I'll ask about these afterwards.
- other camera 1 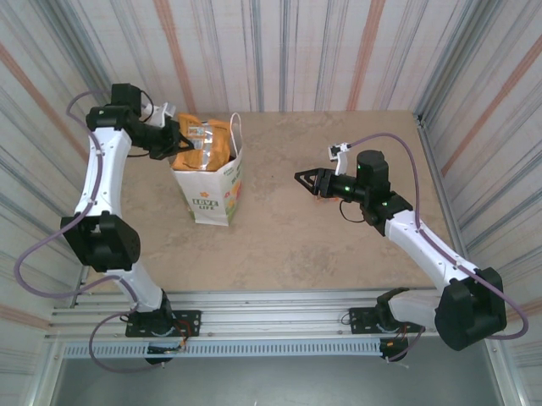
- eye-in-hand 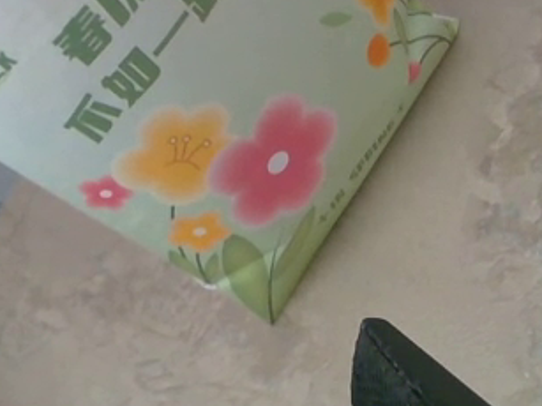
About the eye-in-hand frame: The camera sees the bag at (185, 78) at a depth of 29.0 cm.
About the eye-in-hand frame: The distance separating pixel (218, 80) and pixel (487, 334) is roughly 16.5 cm.
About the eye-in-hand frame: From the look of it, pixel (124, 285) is 52.2 cm from the camera.
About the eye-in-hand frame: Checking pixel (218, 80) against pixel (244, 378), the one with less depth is pixel (218, 80).
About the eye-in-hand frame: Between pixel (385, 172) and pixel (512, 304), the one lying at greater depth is pixel (385, 172).
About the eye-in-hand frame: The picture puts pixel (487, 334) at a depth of 33.6 cm.
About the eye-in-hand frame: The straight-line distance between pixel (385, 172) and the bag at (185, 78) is 15.6 cm.
